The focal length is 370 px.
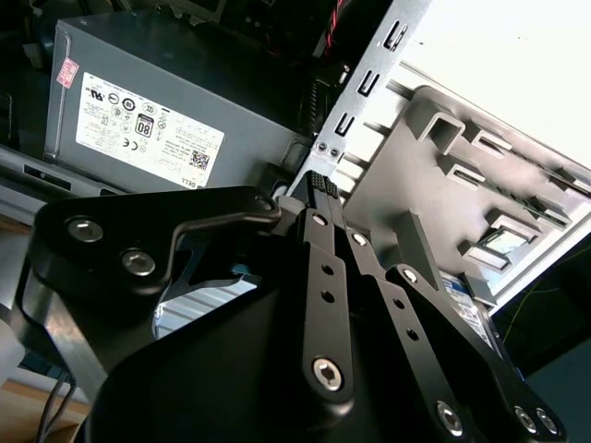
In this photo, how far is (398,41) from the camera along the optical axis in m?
0.157

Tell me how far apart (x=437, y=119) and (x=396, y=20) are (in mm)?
198

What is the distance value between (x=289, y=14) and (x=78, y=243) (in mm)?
274

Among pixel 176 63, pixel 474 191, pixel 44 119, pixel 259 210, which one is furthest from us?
pixel 474 191

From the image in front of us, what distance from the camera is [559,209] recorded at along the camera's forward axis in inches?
14.88

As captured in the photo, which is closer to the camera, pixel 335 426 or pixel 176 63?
pixel 335 426

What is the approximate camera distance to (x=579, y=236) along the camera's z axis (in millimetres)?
407

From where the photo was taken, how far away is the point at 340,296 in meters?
0.087

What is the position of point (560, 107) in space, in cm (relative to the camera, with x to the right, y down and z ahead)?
(24.6, -10.4, 33.3)

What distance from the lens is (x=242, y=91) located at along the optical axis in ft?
0.687

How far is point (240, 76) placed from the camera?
0.231m

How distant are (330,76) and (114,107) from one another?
0.179 metres

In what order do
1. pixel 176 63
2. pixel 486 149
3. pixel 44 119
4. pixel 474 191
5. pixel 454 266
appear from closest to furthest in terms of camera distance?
1. pixel 176 63
2. pixel 44 119
3. pixel 486 149
4. pixel 474 191
5. pixel 454 266

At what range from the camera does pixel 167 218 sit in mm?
88

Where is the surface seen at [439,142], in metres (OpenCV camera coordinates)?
(0.130, -0.070, 0.328)

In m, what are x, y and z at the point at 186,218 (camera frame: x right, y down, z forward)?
(-0.027, 0.000, 0.091)

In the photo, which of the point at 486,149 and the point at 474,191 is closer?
the point at 486,149

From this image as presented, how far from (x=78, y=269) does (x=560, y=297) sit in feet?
6.120

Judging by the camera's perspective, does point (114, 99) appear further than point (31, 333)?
Yes

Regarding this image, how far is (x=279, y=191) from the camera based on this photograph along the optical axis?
20.3 centimetres

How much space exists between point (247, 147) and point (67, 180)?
108mm

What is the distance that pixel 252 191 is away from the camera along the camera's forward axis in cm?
11.7

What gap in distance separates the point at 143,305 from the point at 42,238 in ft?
0.074
